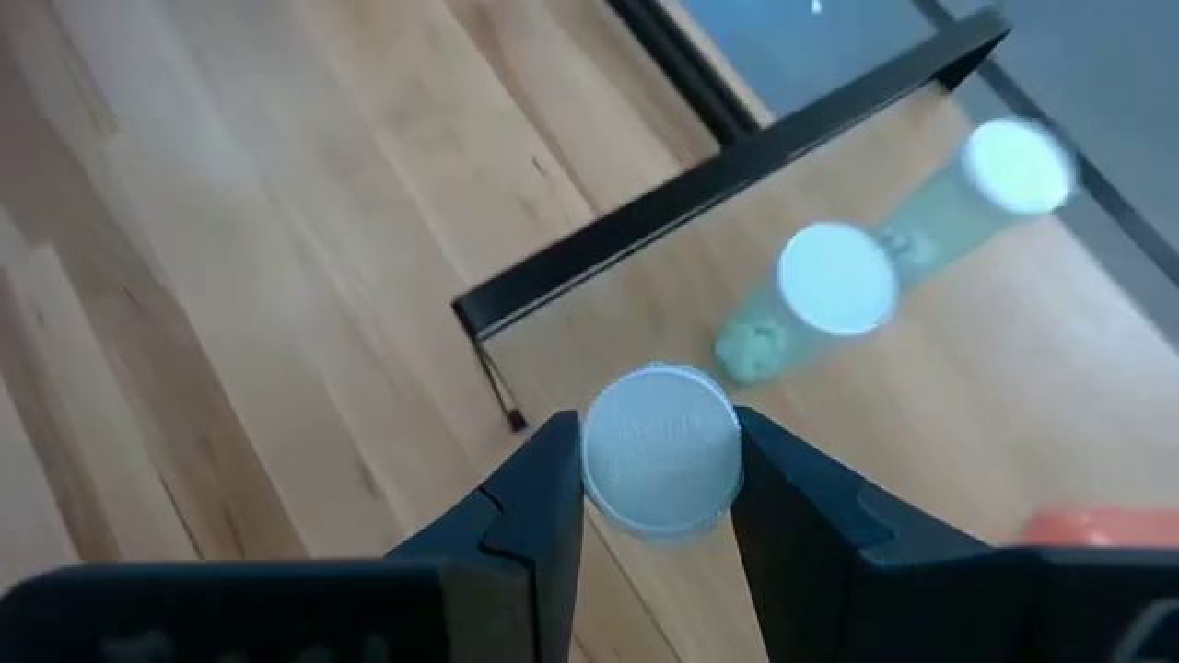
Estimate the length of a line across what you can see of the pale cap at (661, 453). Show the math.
True size ≈ 2.7 cm
Edge pixels: (661, 363), (661, 540)
Apparent size = 540 - 363 = 177 px
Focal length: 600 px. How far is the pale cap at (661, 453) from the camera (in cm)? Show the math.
Distance from the camera = focal length · true size / apparent size = 600 · 2.7 / 177 = 9.2 cm
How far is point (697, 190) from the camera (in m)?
0.165
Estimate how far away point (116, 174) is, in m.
0.338
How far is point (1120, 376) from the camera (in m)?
0.199
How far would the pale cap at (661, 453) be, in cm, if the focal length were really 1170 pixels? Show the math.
Distance from the camera = focal length · true size / apparent size = 1170 · 2.7 / 177 = 17.8 cm
